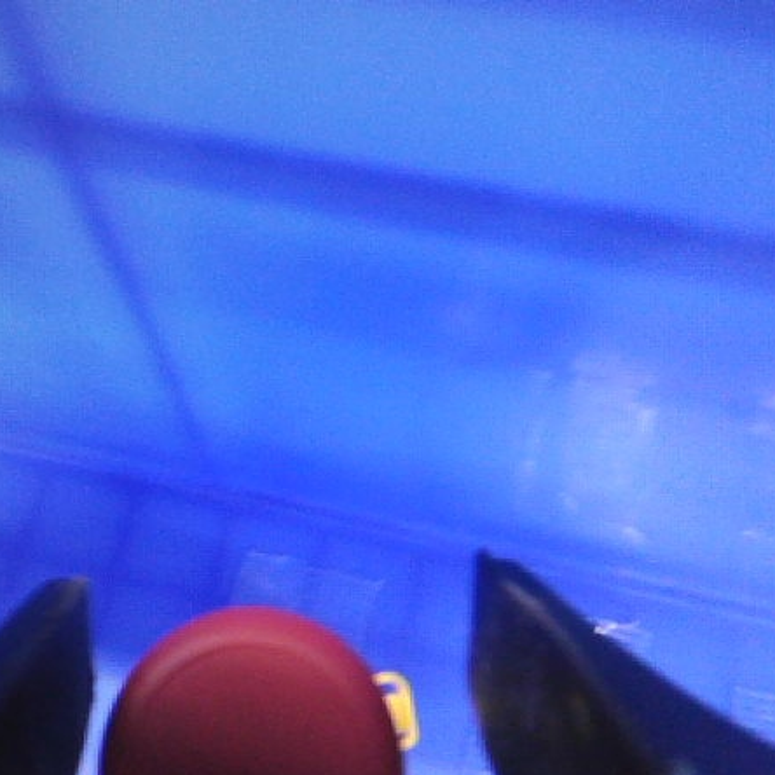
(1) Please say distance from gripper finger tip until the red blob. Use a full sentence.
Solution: The straight-line distance between the gripper tips and the red blob is 0.017 m.
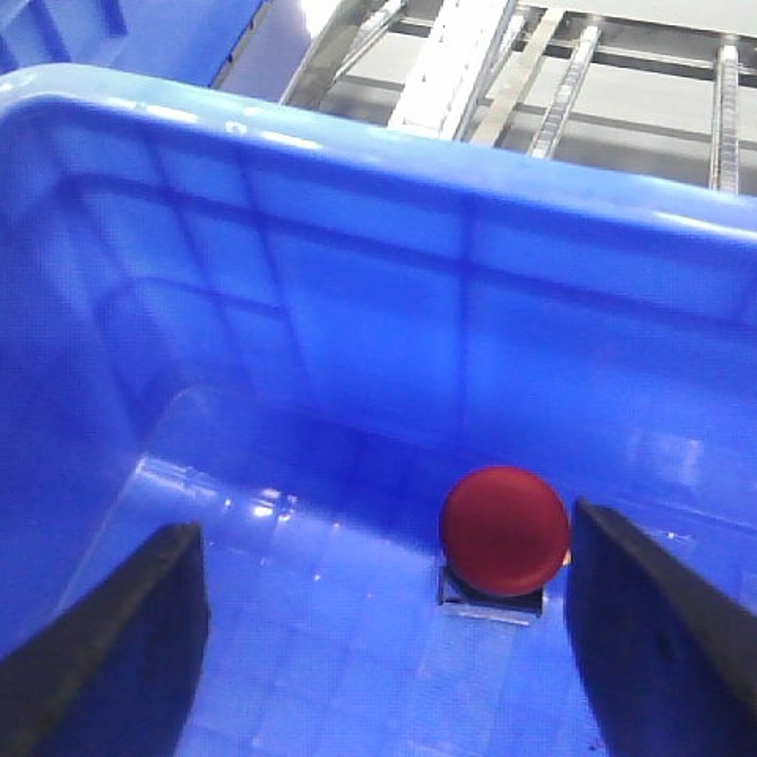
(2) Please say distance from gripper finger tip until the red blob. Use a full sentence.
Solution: The straight-line distance between the gripper tips and the red blob is 0.115 m.
